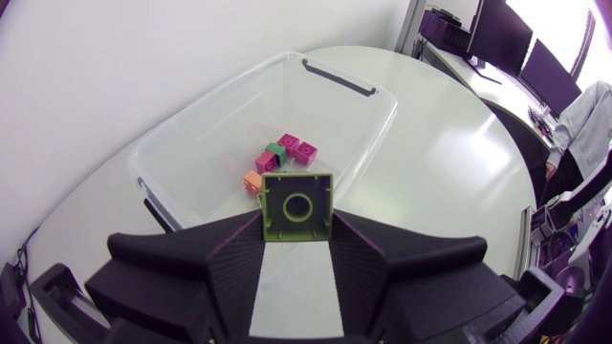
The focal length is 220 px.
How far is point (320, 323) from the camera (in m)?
0.232
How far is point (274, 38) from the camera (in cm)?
57.7
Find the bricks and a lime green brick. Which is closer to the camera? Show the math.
Bricks: at (280, 157), depth ≈ 36.7 cm
Lime green brick: at (297, 203), depth ≈ 10.1 cm
Comparison: 10.1 < 36.7
Closer: lime green brick
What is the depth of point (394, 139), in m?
0.460
